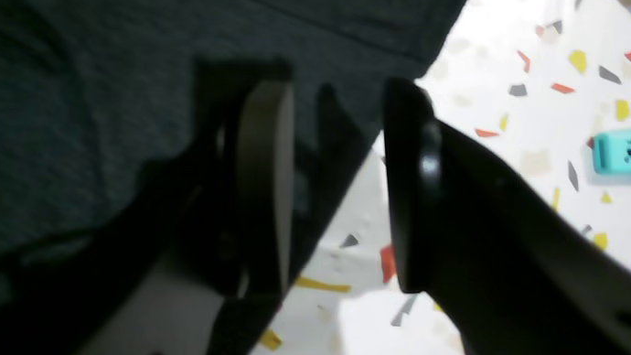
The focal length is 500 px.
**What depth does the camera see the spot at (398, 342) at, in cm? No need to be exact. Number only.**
23

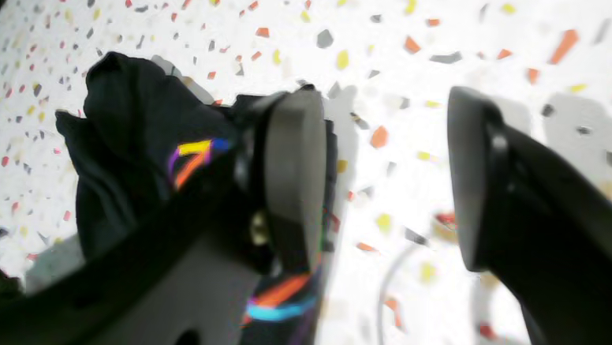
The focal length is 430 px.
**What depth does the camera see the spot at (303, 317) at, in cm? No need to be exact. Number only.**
26

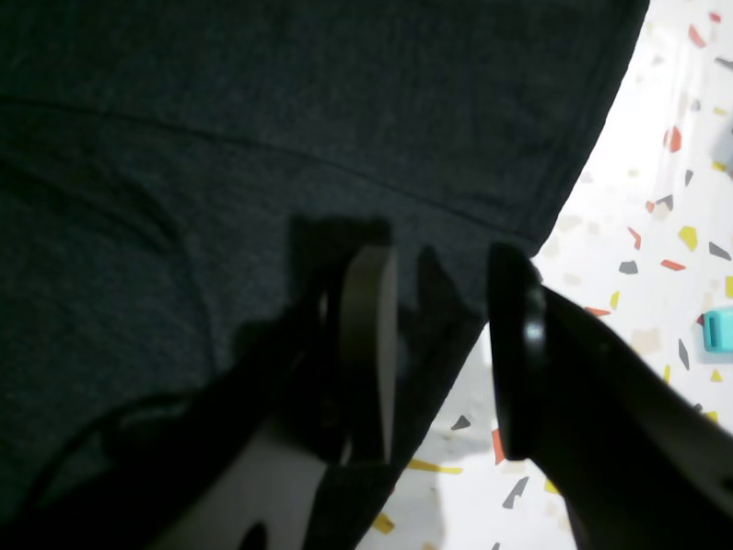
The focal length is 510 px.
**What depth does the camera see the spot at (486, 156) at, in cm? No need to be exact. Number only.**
22

